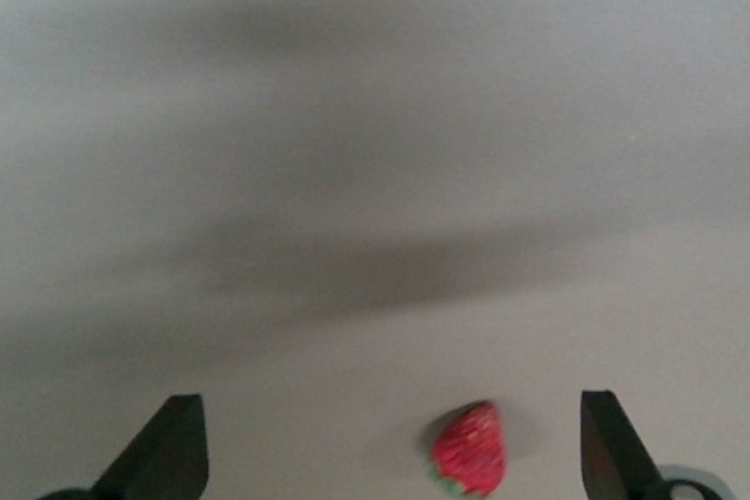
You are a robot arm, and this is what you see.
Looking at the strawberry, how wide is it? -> approximately 3.1 centimetres
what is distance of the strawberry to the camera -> approximately 27.4 centimetres
